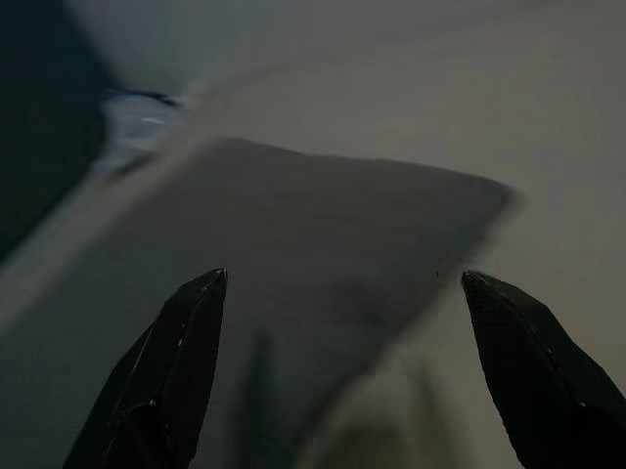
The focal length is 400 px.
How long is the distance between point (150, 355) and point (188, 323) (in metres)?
0.010

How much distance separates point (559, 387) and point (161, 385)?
70 mm

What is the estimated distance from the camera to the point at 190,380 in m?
0.080

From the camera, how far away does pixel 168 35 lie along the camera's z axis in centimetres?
87.3

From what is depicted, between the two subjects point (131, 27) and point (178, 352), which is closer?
point (178, 352)

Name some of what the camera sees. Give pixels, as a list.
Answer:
- pillow (324, 254)

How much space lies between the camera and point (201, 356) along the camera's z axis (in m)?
0.088

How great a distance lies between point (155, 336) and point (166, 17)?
0.946m

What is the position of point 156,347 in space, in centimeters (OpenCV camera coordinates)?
(-3.0, 2.3, 7.7)

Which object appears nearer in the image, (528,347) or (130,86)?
(528,347)

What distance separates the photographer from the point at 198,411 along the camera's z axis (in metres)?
0.083

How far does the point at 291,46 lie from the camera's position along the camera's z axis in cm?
86.6

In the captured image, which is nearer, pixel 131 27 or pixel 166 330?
pixel 166 330

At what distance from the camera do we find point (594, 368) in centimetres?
7.1

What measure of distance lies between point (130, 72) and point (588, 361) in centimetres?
106.7

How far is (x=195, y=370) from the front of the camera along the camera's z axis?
0.274 ft

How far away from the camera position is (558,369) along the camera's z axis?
0.234 feet

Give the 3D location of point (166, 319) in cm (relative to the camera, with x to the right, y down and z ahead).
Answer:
(-3.1, 1.9, 8.5)
